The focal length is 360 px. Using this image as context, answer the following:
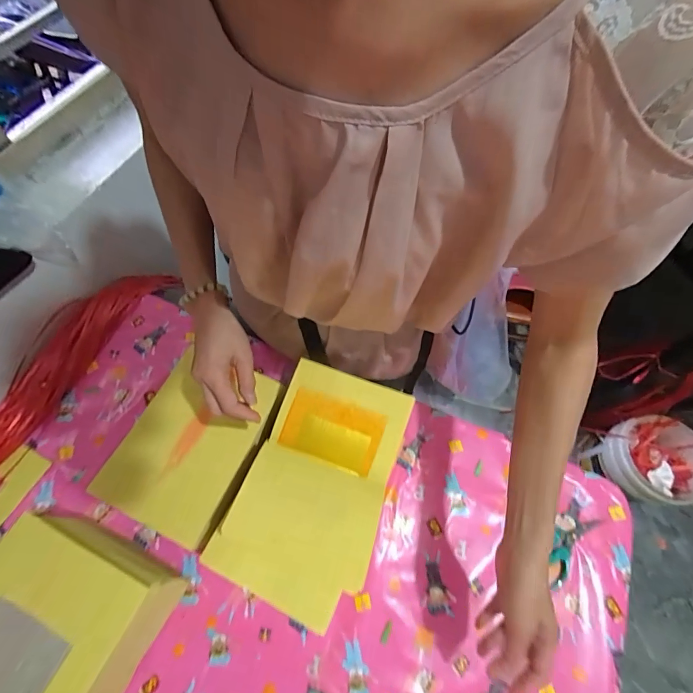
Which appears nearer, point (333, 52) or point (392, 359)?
point (333, 52)

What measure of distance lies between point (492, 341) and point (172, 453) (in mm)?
802

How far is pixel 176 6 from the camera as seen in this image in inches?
7.19

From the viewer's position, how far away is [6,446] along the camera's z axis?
554mm

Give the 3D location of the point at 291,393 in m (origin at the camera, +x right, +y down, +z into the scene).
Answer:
(-0.071, 0.062, 0.474)

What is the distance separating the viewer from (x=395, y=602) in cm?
49.4

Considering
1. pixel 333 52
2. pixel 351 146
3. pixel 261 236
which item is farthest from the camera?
pixel 261 236

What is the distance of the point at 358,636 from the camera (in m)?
0.478

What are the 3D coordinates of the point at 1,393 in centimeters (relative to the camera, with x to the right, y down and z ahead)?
(-55.7, 7.6, 58.9)

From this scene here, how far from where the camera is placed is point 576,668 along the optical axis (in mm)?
462

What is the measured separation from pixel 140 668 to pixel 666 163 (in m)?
0.703

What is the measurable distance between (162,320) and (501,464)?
2.086 ft

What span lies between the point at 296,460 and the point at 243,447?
0.096 m

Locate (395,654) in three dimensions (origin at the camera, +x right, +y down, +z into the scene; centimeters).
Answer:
(6.3, 39.8, 47.1)

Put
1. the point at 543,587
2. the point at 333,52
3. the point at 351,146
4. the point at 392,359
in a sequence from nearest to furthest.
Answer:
the point at 333,52
the point at 351,146
the point at 543,587
the point at 392,359

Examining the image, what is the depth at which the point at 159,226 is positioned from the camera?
820 mm

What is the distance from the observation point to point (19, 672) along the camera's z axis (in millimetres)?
328

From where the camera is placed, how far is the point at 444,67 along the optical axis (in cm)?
16.9

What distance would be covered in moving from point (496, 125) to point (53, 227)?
658mm

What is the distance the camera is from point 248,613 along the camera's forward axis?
1.594ft

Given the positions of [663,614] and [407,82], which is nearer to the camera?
[407,82]

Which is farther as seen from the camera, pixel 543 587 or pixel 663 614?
pixel 663 614

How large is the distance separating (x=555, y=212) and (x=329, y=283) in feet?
0.520
